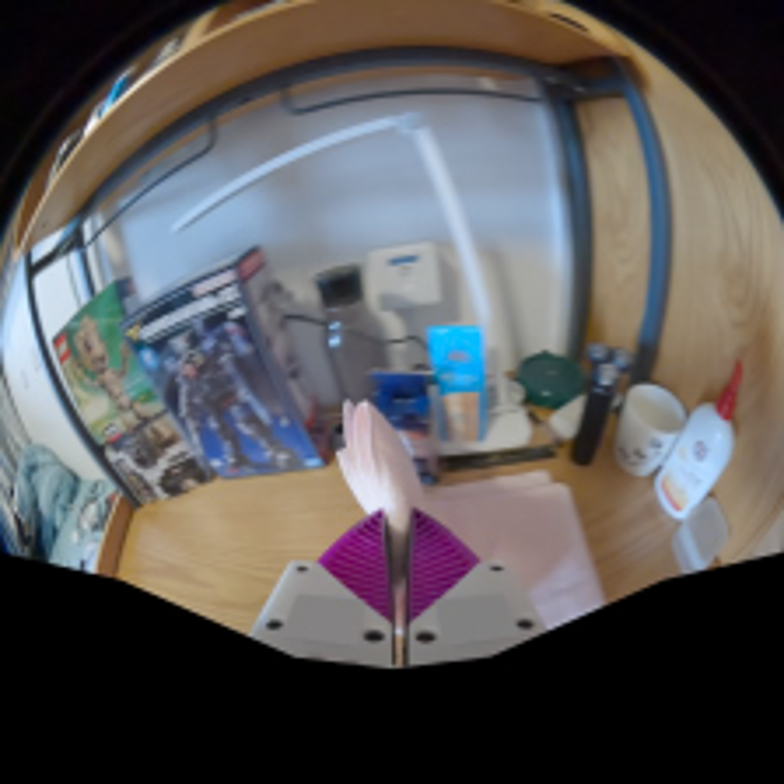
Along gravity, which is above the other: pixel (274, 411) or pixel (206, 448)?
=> pixel (274, 411)
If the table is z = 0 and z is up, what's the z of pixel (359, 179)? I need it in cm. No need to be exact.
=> 36 cm
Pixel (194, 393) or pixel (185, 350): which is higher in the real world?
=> pixel (185, 350)
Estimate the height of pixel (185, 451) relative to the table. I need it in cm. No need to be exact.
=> 7 cm
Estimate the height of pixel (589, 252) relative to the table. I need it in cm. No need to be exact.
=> 22 cm
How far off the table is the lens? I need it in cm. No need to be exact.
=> 33 cm
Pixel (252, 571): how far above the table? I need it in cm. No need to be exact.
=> 0 cm
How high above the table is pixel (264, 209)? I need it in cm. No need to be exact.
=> 36 cm
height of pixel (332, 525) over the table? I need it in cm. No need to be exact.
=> 0 cm
